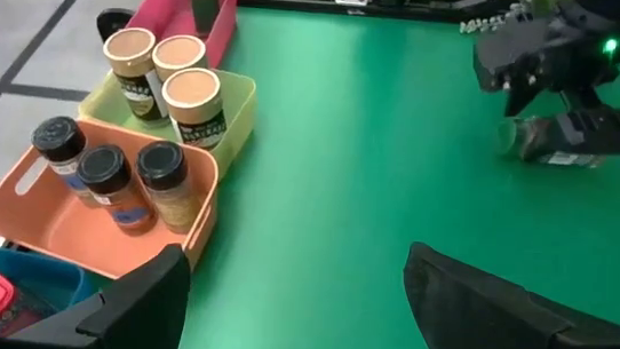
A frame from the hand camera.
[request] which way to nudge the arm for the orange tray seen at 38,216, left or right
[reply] left
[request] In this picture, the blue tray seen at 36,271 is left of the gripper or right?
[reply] left
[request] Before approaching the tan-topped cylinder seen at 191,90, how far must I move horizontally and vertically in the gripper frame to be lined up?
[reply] left by 82 mm; up by 30 mm
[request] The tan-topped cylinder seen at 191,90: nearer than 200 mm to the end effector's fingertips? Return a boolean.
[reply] false
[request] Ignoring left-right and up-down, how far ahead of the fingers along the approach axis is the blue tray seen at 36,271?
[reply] 222 mm
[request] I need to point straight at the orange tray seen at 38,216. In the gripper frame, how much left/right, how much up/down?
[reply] left by 255 mm; down by 100 mm
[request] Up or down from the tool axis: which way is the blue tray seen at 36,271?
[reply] down
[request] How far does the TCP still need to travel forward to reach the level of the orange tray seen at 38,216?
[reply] 274 mm
